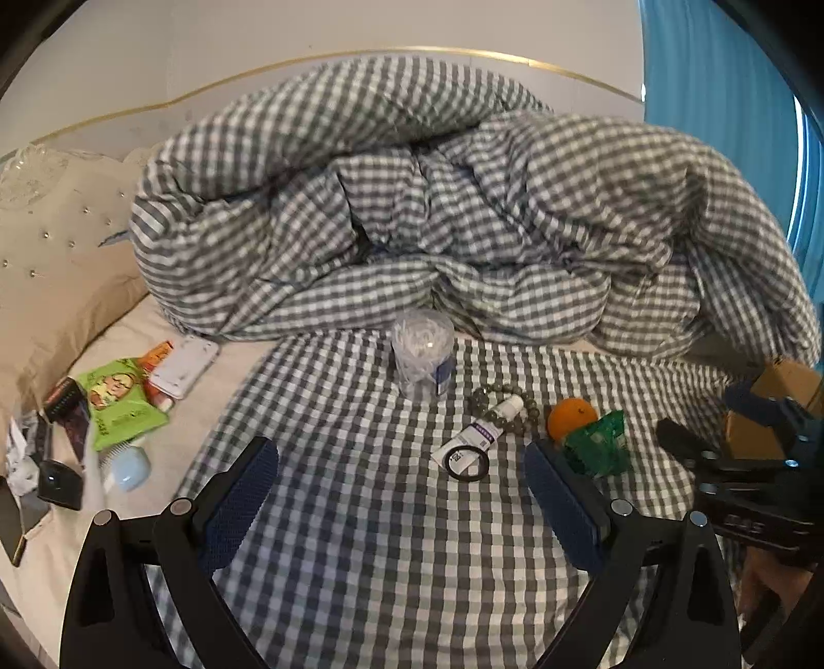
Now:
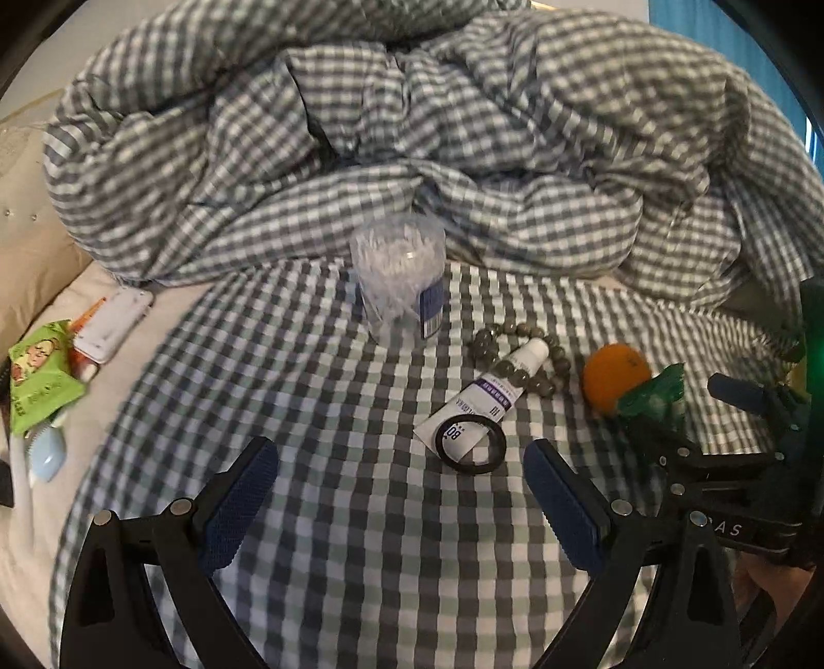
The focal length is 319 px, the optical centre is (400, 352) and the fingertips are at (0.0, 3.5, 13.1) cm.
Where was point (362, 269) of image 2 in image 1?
[397, 349]
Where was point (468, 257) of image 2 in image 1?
[471, 330]
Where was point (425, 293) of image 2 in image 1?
[439, 367]
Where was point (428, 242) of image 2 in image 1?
[442, 330]
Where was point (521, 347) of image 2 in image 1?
[505, 400]
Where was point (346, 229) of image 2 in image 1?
[382, 311]
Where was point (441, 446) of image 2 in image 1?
[448, 465]
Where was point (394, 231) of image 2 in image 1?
[420, 324]
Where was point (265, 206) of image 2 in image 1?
[319, 287]
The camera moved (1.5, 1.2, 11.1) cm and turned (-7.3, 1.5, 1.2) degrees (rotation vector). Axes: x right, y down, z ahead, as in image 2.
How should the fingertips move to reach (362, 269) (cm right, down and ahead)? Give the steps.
In image 1: (397, 349)
Lens distortion: too large to triangulate
Depth ≈ 19.8 cm
Right of the camera ≈ -2.4 cm
Down from the camera ≈ -5.3 cm
Offset = (right, down, depth) - fingertips = (-2.4, -5.3, 19.8) - (0.0, 3.5, 13.1) = (-2.4, -8.8, 6.7) cm
If I closed now, would that point be between the fingertips? no
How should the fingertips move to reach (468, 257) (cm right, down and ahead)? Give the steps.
In image 1: (471, 330)
Lens distortion: too large to triangulate
Depth ≈ 30.6 cm
Right of the camera ≈ 6.9 cm
Down from the camera ≈ -9.6 cm
Offset = (right, down, depth) - fingertips = (6.9, -9.6, 30.6) - (0.0, 3.5, 13.1) = (6.9, -13.1, 17.5) cm
If I closed now, would that point be between the fingertips? no
